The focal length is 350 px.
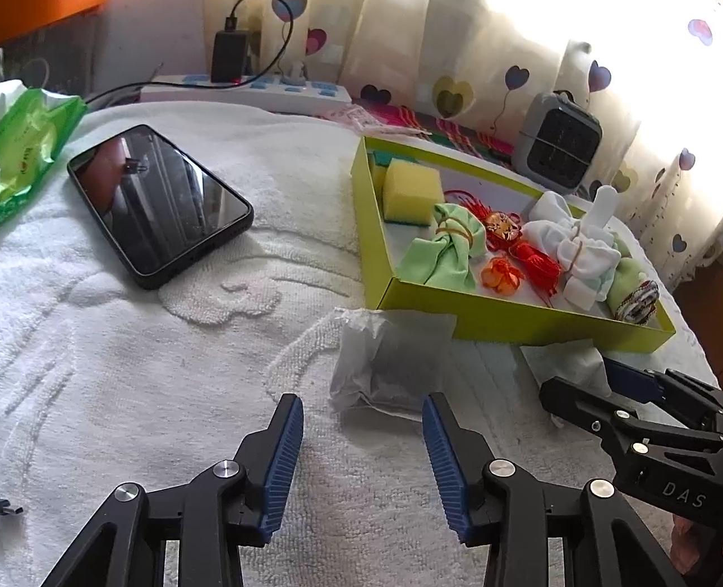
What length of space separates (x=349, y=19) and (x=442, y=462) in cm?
50.5

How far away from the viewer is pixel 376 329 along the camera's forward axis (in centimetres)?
13.8

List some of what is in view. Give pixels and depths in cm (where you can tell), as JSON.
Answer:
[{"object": "power strip", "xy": [249, 91], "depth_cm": 32.5}, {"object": "green tissue pack", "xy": [15, 140]}, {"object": "black phone", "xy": [159, 206], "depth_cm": 16.7}, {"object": "small grey heater", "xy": [559, 140], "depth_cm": 37.2}, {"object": "lime-green tray", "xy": [503, 318], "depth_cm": 15.9}]

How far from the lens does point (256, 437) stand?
9.0 cm

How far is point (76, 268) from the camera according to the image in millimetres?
138

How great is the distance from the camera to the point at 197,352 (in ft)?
0.438

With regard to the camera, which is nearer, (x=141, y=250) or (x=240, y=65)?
(x=141, y=250)

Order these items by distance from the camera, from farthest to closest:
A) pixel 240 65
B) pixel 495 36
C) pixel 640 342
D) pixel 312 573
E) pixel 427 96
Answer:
pixel 427 96 > pixel 495 36 > pixel 240 65 > pixel 640 342 > pixel 312 573

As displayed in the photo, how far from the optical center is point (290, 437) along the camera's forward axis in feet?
0.320

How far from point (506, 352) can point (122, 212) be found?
0.759 ft

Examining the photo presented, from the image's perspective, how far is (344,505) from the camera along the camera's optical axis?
4.31 inches

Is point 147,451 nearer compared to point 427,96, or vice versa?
point 147,451

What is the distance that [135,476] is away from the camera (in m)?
0.092

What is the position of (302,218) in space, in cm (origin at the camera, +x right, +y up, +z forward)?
(-3.6, 4.6, 20.5)

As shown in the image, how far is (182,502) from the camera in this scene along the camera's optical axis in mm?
63

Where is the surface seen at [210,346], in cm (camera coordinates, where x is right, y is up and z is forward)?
(-6.5, -2.2, 13.8)

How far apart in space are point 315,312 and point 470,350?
3.26 inches

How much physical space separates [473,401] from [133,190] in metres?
0.225
